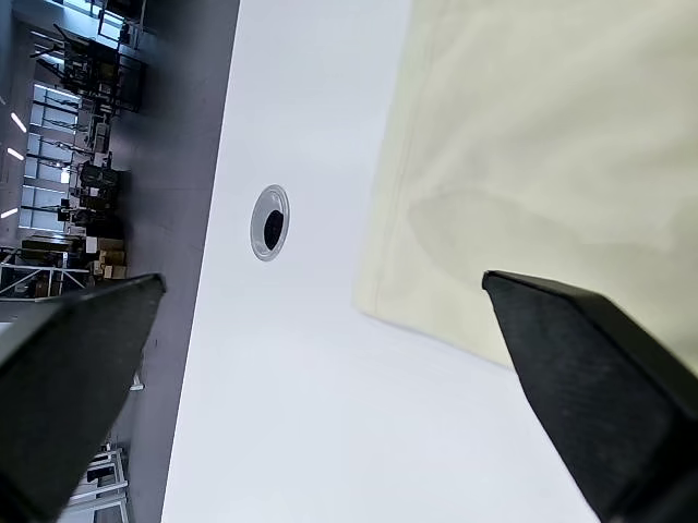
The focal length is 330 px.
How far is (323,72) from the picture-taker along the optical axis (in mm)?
265

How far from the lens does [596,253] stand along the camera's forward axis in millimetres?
105

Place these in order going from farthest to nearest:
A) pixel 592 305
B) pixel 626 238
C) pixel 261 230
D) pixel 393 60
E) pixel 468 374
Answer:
1. pixel 261 230
2. pixel 393 60
3. pixel 468 374
4. pixel 626 238
5. pixel 592 305

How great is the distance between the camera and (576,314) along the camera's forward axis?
61 mm

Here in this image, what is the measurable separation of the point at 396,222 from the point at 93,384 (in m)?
0.15

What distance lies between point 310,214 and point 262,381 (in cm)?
15.4

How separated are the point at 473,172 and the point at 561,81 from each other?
43mm

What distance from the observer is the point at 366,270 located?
0.20 m

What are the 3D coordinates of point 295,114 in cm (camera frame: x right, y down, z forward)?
(-4.8, -14.5, 29.7)

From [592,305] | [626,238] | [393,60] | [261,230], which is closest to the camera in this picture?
[592,305]

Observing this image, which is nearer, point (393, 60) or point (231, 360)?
point (393, 60)

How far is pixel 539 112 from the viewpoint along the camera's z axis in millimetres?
125

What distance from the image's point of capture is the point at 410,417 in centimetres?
16.4

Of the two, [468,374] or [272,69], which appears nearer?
[468,374]

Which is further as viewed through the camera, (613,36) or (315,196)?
(315,196)

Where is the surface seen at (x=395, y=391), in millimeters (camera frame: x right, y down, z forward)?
(25, 61, 173)

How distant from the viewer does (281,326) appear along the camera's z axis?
277 mm

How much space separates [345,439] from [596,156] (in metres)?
0.19

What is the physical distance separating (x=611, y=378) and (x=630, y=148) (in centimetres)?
8.5

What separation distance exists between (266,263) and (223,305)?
11.0 centimetres

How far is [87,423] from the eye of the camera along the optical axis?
0.07 m

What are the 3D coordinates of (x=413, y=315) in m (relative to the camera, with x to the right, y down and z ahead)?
(0.034, 0.020, 0.170)

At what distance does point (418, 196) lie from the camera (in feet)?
0.58
